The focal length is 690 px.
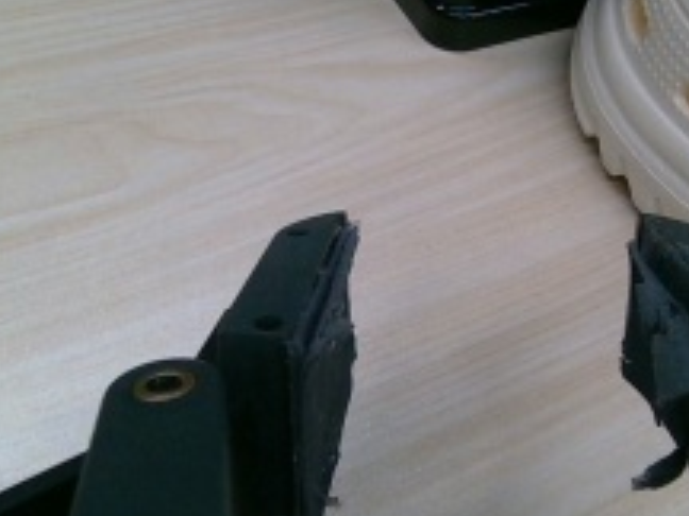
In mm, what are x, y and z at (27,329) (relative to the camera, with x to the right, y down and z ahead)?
(-71, 16, 167)

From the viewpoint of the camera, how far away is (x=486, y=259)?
179 mm

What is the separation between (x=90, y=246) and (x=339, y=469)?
3.32 inches

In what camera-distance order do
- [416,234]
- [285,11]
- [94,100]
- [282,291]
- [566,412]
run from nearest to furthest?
[282,291] → [566,412] → [416,234] → [94,100] → [285,11]

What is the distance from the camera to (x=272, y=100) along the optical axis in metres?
0.213

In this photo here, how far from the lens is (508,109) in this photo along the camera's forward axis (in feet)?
0.698

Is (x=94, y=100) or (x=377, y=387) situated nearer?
(x=377, y=387)

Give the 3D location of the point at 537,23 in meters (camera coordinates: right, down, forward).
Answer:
(0.067, -0.081, 0.231)

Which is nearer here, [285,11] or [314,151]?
[314,151]

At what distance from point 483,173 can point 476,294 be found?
42 millimetres

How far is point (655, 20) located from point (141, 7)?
0.538ft

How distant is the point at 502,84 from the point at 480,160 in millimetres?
36

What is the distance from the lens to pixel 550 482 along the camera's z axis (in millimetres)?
145

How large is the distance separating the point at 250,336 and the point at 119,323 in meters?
0.103

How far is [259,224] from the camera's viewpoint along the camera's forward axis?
185mm

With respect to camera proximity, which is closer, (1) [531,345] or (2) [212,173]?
(1) [531,345]

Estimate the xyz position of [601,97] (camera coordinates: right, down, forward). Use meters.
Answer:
(0.072, -0.045, 0.186)

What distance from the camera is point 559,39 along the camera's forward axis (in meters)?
0.234

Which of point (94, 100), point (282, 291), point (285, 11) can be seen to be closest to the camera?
point (282, 291)

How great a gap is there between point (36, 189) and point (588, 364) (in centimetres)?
14.8

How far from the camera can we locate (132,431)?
6.7 centimetres

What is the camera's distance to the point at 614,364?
6.36 inches

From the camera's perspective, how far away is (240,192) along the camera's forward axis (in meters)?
0.192
